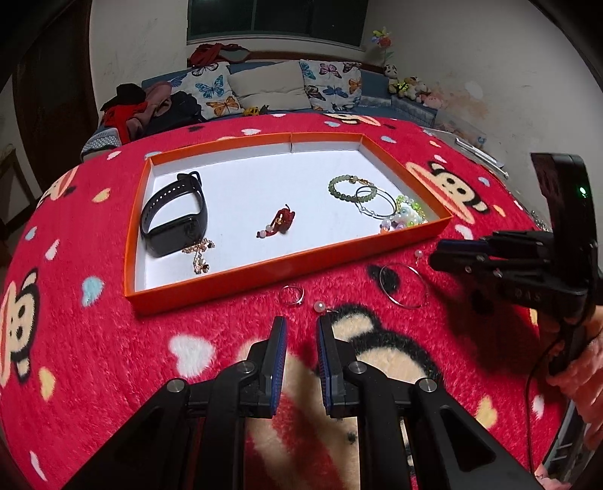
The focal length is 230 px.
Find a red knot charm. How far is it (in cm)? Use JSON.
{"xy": [281, 223], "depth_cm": 19.5}
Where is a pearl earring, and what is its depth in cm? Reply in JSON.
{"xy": [320, 305], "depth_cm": 16.2}
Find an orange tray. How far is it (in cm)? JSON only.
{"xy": [286, 272], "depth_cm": 16.1}
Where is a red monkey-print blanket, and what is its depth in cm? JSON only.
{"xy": [113, 339], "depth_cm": 12.1}
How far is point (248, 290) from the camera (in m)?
0.162
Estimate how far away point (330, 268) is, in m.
0.183
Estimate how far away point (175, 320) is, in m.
0.140
